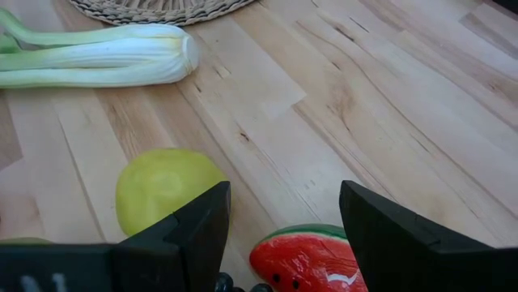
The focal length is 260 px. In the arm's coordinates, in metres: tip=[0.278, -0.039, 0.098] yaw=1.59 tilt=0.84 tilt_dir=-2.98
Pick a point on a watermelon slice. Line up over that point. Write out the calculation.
Watermelon slice: at (312, 259)
Where the gripper would land: (296, 226)
Gap right in the image: about 0.009 m
Gap up in the image: about -0.021 m
Image right, in the arm's axes = (cos(yaw), sin(yaw)) = (cos(1.59), sin(1.59)) = (-0.019, 1.000)
Image up, in the arm's axes = (-sin(yaw), cos(yaw)) = (-1.000, -0.019)
Move = gap right * image right + gap up * image up = 0.009 * (-0.019, 1.000) + (-0.021) * (-1.000, -0.019) = (0.021, 0.009) m
New position = tip + move = (0.278, -0.039) + (0.021, 0.009) = (0.299, -0.030) m
Length of the move = sqrt(0.021^2 + 0.009^2) = 0.023 m
Already lined up (within 0.02 m)? 0.023 >= 0.02, so no
